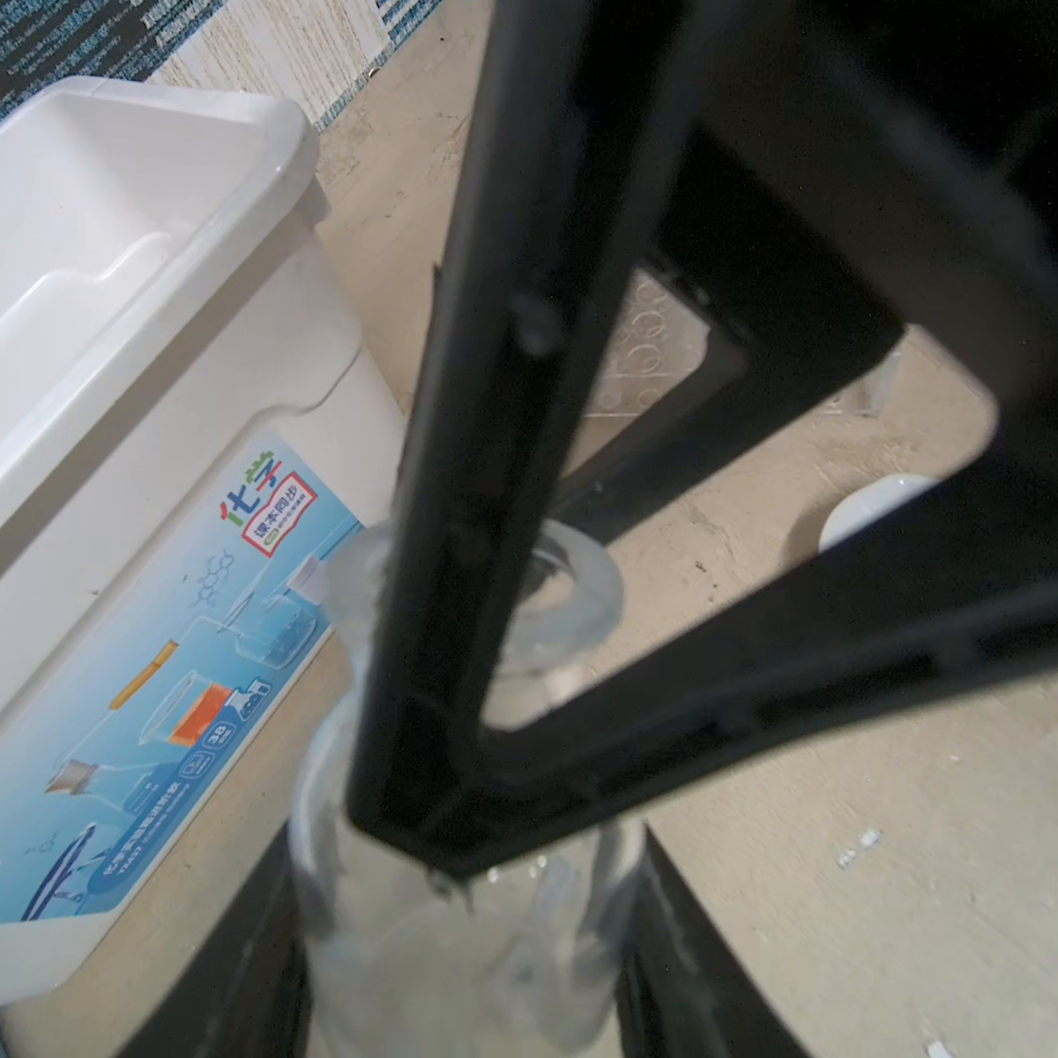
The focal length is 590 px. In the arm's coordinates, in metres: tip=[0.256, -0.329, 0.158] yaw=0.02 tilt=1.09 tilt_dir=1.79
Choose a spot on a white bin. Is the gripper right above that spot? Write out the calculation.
White bin: pixel (11, 494)
Going straight down, the gripper lands at: (608, 895)
Gap right in the image ≈ -0.101 m
Gap up in the image ≈ 0.071 m
Image right, in the arm's axes = (cos(yaw), sin(yaw)) = (cos(0.02), sin(0.02)) = (1.000, 0.020)
Image up, in the arm's axes = (-sin(yaw), cos(yaw)) = (-0.020, 1.000)
Move = gap right * image right + gap up * image up = -0.101 * (1.000, 0.020) + 0.071 * (-0.020, 1.000) = (-0.102, 0.069) m
Target = tip + move = (0.256, -0.329) + (-0.102, 0.069) = (0.154, -0.260) m
Distance to move = sqrt((-0.102)^2 + 0.069^2) = 0.123 m
Lined up (within 0.02 m)? 0.123 >= 0.02, so no
